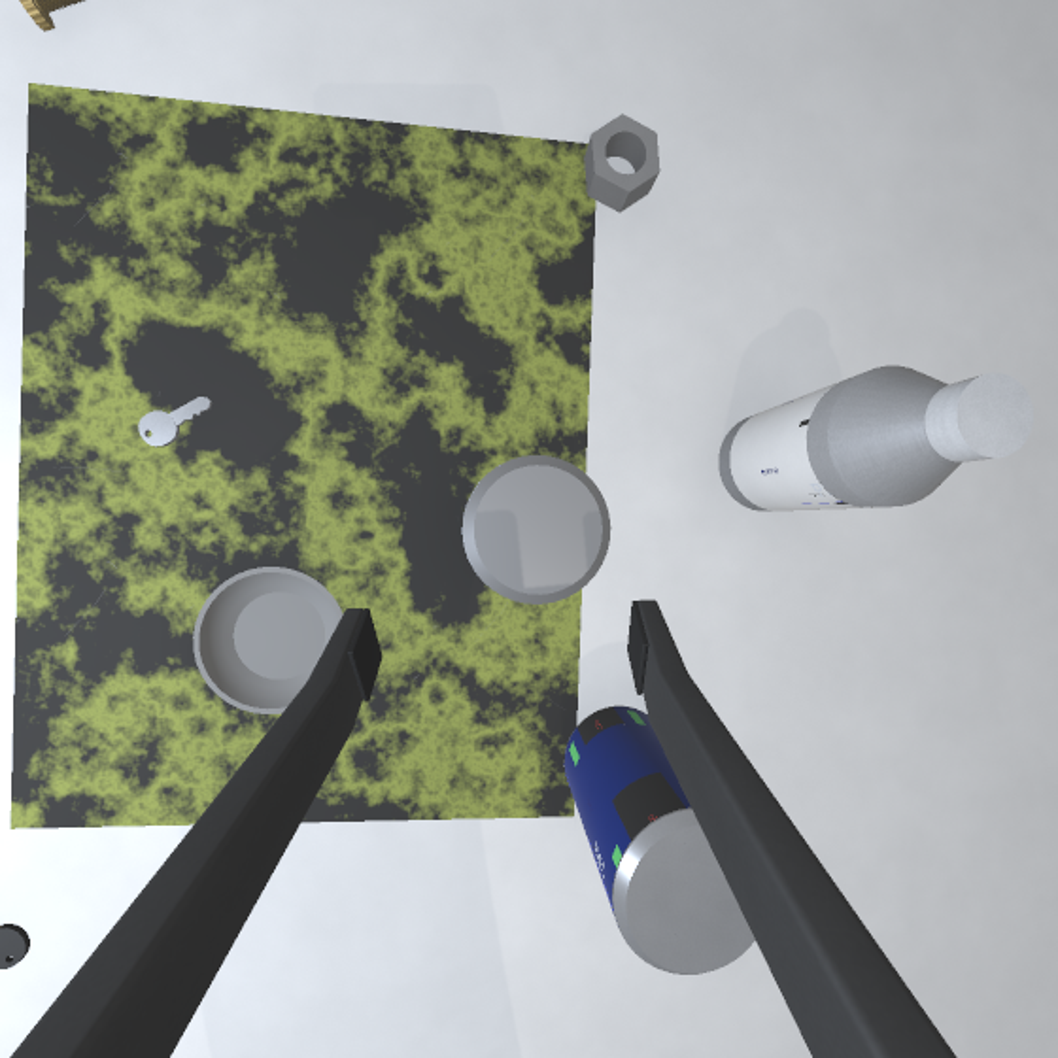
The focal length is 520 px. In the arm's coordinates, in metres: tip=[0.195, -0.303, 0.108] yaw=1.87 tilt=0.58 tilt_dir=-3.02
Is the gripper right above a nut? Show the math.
Nut: at (628, 148)
Spot straight below the gripper: (489, 569)
Gap right in the picture ≈ 0.091 m
Gap up in the picture ≈ 0.248 m
Picture right, in the arm's axes = (cos(yaw), sin(yaw)) = (cos(1.87), sin(1.87)) = (-0.295, 0.956)
Picture up, in the arm's axes = (-sin(yaw), cos(yaw)) = (-0.956, -0.295)
Move = gap right × picture right + gap up × picture up = 0.091 × (-0.295, 0.956) + 0.248 × (-0.956, -0.295) = (-0.264, 0.014) m
Target = tip + move = (0.195, -0.303) + (-0.264, 0.014) = (-0.069, -0.289) m
Length of the move = √((-0.264)² + 0.014²) = 0.264 m
Lined up (within 0.02 m)? 0.264 ≥ 0.02, so no
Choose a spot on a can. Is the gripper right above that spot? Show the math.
Can: at (535, 529)
Spot straight below the gripper: (489, 569)
Gap right in the picture ≈ 0.014 m
Gap up in the picture ≈ 0.026 m
Picture right, in the arm's axes = (cos(yaw), sin(yaw)) = (cos(1.87), sin(1.87)) = (-0.295, 0.956)
Picture up, in the arm's axes = (-sin(yaw), cos(yaw)) = (-0.956, -0.295)
Move = gap right × picture right + gap up × picture up = 0.014 × (-0.295, 0.956) + 0.026 × (-0.956, -0.295) = (-0.029, 0.006) m
Target = tip + move = (0.195, -0.303) + (-0.029, 0.006) = (0.166, -0.297) m
Length of the move = √((-0.029)² + 0.006²) = 0.030 m
Lined up (within 0.02 m)? 0.030 ≥ 0.02, so no
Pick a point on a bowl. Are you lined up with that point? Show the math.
Bowl: at (263, 637)
Spot straight below the gripper: (489, 569)
Gap right in the picture ≈ -0.130 m
Gap up in the picture ≈ -0.032 m
Picture right, in the arm's axes = (cos(yaw), sin(yaw)) = (cos(1.87), sin(1.87)) = (-0.295, 0.956)
Picture up, in the arm's axes = (-sin(yaw), cos(yaw)) = (-0.956, -0.295)
Move = gap right × picture right + gap up × picture up = -0.130 × (-0.295, 0.956) + (-0.032) × (-0.956, -0.295) = (0.069, -0.115) m
Target = tip + move = (0.195, -0.303) + (0.069, -0.115) = (0.264, -0.418) m
Length of the move = √(0.069² + (-0.115)²) = 0.134 m
Lined up (within 0.02 m)? 0.134 ≥ 0.02, so no
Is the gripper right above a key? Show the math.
Key: at (170, 422)
Spot straight below the gripper: (489, 569)
Gap right in the picture ≈ -0.175 m
Gap up in the picture ≈ 0.092 m
Picture right, in the arm's axes = (cos(yaw), sin(yaw)) = (cos(1.87), sin(1.87)) = (-0.295, 0.956)
Picture up, in the arm's axes = (-sin(yaw), cos(yaw)) = (-0.956, -0.295)
Move = gap right × picture right + gap up × picture up = -0.175 × (-0.295, 0.956) + 0.092 × (-0.956, -0.295) = (-0.036, -0.194) m
Target = tip + move = (0.195, -0.303) + (-0.036, -0.194) = (0.159, -0.497) m
Length of the move = √((-0.036)² + (-0.194)²) = 0.197 m
Lined up (within 0.02 m)? 0.197 ≥ 0.02, so no
